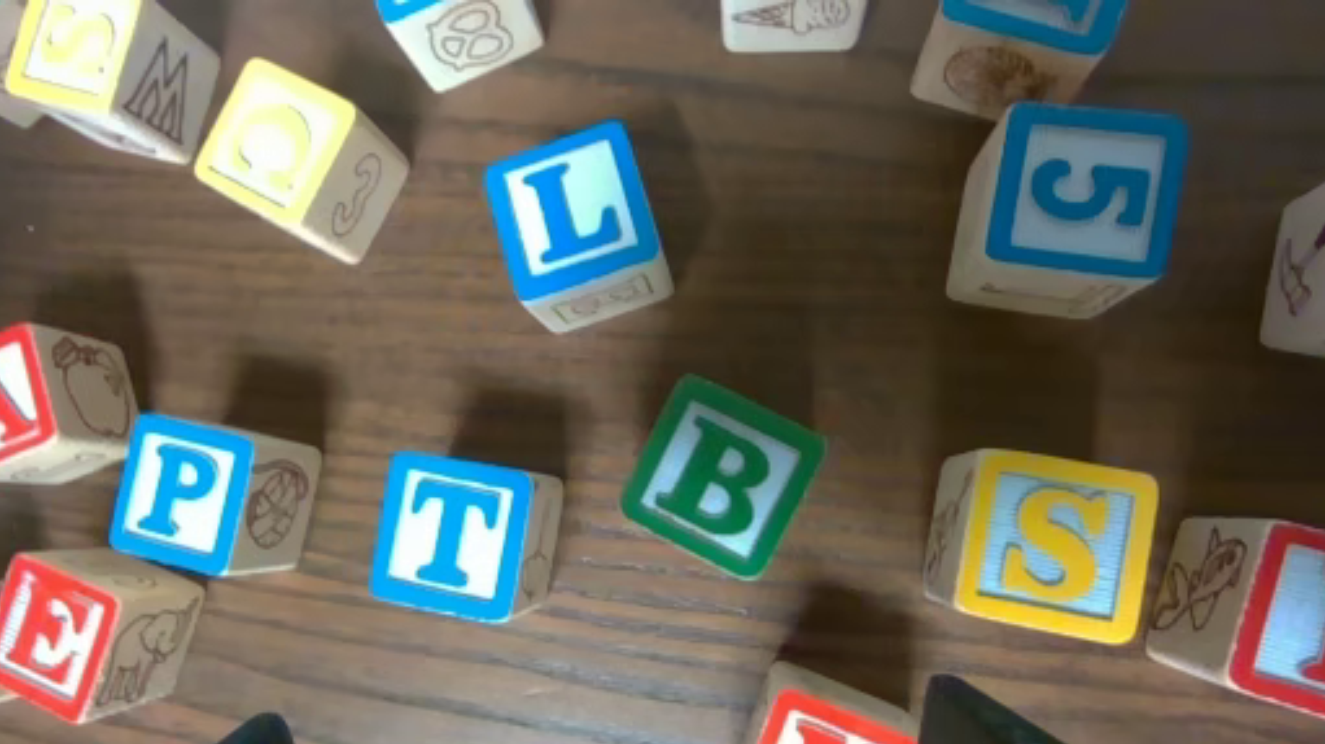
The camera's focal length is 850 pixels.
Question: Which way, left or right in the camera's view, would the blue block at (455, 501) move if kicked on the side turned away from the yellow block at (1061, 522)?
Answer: Right

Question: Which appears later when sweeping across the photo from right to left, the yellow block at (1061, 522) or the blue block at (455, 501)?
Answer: The blue block

